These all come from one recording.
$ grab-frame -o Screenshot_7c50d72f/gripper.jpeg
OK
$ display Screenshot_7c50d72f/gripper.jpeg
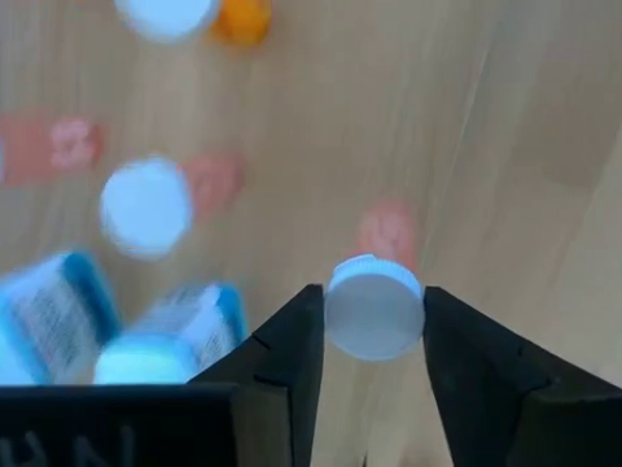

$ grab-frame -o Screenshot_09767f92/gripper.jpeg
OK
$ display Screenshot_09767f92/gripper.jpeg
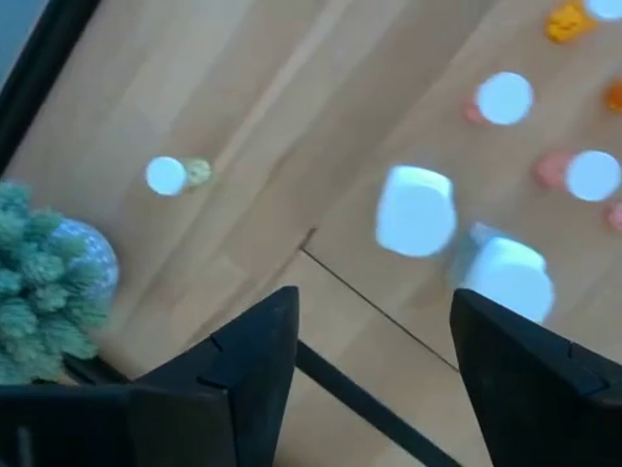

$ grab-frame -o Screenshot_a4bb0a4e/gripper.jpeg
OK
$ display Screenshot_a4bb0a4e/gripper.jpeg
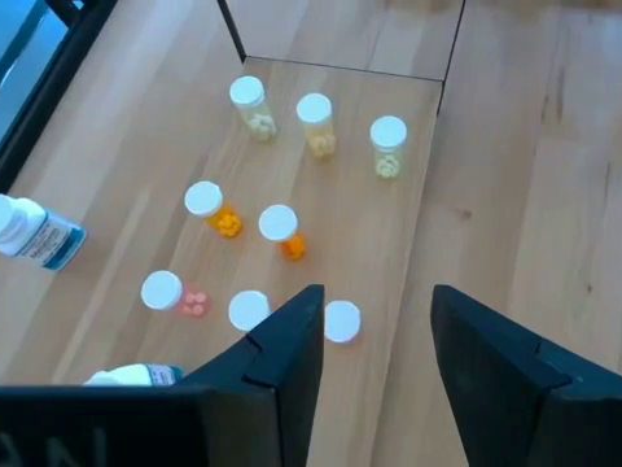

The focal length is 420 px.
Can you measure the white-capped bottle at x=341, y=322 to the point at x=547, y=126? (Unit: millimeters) 306
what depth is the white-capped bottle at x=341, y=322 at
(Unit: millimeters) 268
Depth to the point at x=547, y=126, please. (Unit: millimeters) 406
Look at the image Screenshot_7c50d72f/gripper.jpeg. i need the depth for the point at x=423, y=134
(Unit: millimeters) 168
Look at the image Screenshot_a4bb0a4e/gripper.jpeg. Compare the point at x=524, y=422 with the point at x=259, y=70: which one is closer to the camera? point at x=524, y=422
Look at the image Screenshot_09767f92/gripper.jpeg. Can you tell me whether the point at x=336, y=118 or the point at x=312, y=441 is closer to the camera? point at x=336, y=118
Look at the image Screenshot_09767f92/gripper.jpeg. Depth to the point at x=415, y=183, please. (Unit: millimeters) 215
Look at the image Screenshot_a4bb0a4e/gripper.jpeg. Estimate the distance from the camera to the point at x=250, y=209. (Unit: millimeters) 374
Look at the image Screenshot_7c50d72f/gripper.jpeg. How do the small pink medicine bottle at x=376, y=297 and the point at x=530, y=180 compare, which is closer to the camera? small pink medicine bottle at x=376, y=297
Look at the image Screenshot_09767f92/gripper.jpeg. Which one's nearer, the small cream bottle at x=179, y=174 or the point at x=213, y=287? small cream bottle at x=179, y=174
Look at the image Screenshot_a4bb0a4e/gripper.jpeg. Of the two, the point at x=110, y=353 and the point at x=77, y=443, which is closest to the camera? point at x=77, y=443
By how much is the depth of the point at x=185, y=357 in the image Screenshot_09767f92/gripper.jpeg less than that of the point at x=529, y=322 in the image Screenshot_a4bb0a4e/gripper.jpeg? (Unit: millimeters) 277
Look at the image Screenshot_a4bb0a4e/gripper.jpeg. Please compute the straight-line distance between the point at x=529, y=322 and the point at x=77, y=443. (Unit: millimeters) 377
